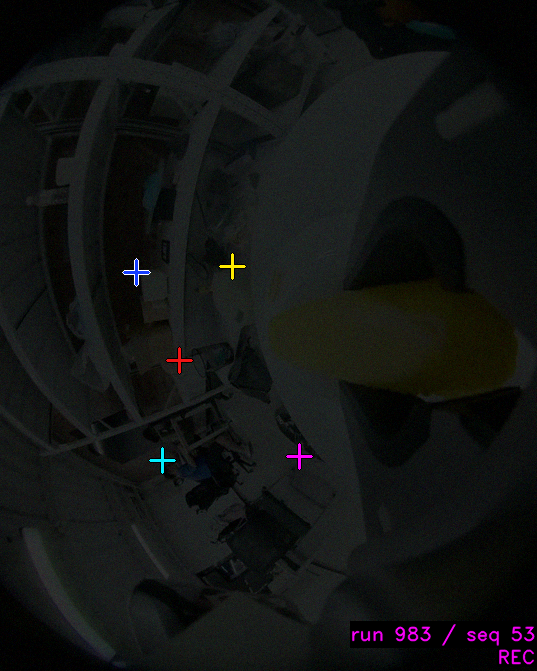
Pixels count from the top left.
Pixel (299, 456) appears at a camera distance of 120.2 centimeters.
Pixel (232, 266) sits 95.2 centimeters from the camera.
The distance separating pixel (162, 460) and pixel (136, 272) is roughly 428.0 centimeters.
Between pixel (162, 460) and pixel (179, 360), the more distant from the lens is pixel (162, 460).
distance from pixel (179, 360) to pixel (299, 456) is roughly 129.6 centimeters
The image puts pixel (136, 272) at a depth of 93.1 centimeters.
